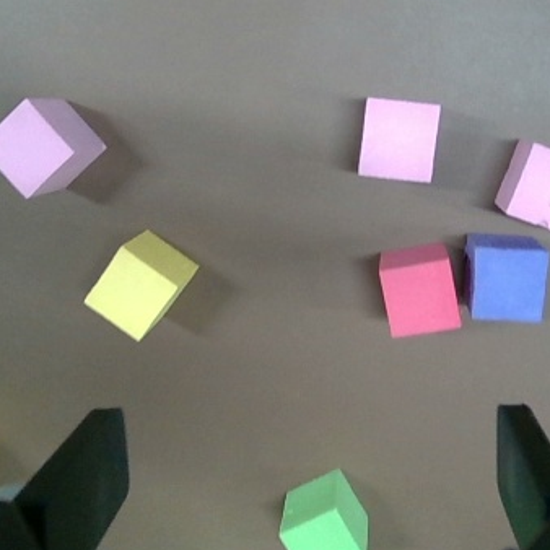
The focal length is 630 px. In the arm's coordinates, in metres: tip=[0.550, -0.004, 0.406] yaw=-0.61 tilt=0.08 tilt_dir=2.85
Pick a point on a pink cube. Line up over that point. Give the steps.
Pink cube: at (419, 287)
Where the gripper would land: (375, 186)
Gap right in the picture ~ 0.037 m
Gap up in the picture ~ -0.076 m
Picture right, in the arm's axes = (cos(yaw), sin(yaw)) = (cos(-0.61), sin(-0.61)) = (0.820, -0.573)
Picture up, in the arm's axes = (-sin(yaw), cos(yaw)) = (0.573, 0.820)
Move = gap right * picture right + gap up * picture up = 0.037 * (0.820, -0.573) + (-0.076) * (0.573, 0.820) = (-0.013, -0.084) m
Goal = tip + move = (0.550, -0.004) + (-0.013, -0.084) = (0.537, -0.088) m
Distance to move = sqrt((-0.013)**2 + (-0.084)**2) = 0.085 m
Lined up to begin with (within 0.02 m)? 0.085 >= 0.02, so no
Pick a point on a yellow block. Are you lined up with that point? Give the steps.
Yellow block: at (147, 272)
Where the gripper would land: (375, 186)
Gap right in the picture ~ -0.191 m
Gap up in the picture ~ -0.066 m
Picture right, in the arm's axes = (cos(yaw), sin(yaw)) = (cos(-0.61), sin(-0.61)) = (0.820, -0.573)
Picture up, in the arm's axes = (-sin(yaw), cos(yaw)) = (0.573, 0.820)
Move = gap right * picture right + gap up * picture up = -0.191 * (0.820, -0.573) + (-0.066) * (0.573, 0.820) = (-0.194, 0.055) m
Goal = tip + move = (0.550, -0.004) + (-0.194, 0.055) = (0.356, 0.051) m
Distance to move = sqrt((-0.194)**2 + 0.055**2) = 0.202 m
Lined up (within 0.02 m)? 0.202 >= 0.02, so no
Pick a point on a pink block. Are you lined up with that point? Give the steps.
Pink block: at (549, 186)
Where the gripper would land: (375, 186)
Gap right in the picture ~ 0.141 m
Gap up in the picture ~ 0.008 m
Picture right, in the arm's axes = (cos(yaw), sin(yaw)) = (cos(-0.61), sin(-0.61)) = (0.820, -0.573)
Picture up, in the arm's axes = (-sin(yaw), cos(yaw)) = (0.573, 0.820)
Move = gap right * picture right + gap up * picture up = 0.141 * (0.820, -0.573) + 0.008 * (0.573, 0.820) = (0.120, -0.074) m
Goal = tip + move = (0.550, -0.004) + (0.120, -0.074) = (0.670, -0.078) m
Distance to move = sqrt(0.120**2 + (-0.074)**2) = 0.141 m
Lined up (within 0.02 m)? 0.141 >= 0.02, so no
